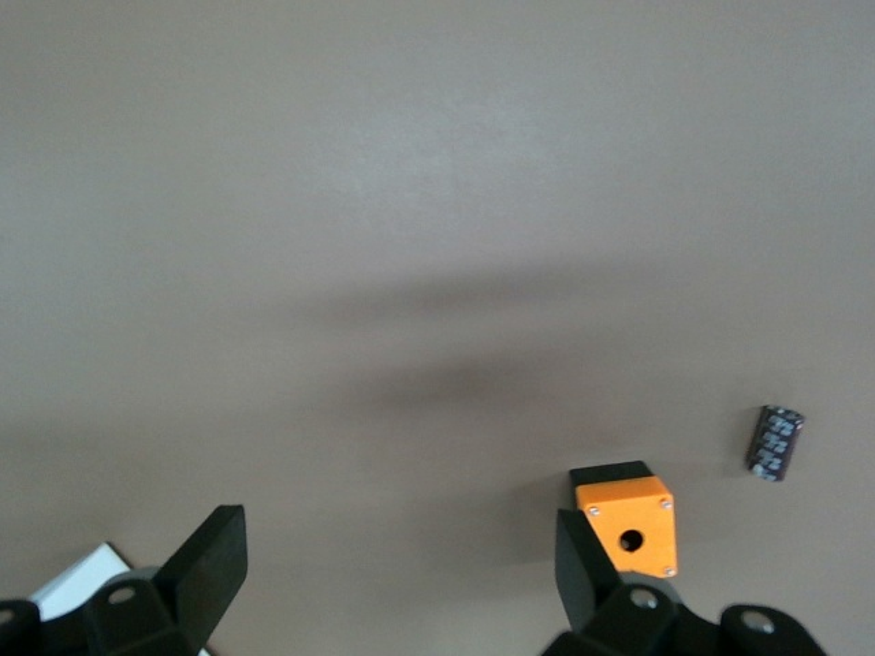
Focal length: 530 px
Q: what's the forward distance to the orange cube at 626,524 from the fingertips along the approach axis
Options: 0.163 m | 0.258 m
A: 0.258 m
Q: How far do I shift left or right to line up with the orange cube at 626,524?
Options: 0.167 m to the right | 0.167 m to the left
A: 0.167 m to the right
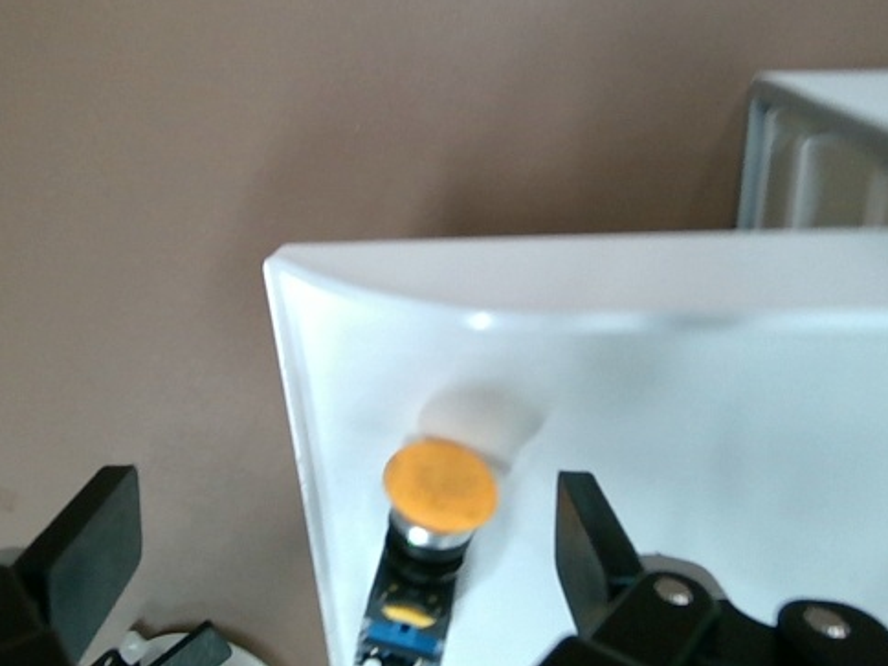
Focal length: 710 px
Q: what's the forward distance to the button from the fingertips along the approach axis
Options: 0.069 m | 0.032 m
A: 0.069 m
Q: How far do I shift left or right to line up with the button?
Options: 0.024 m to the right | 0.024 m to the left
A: 0.024 m to the right
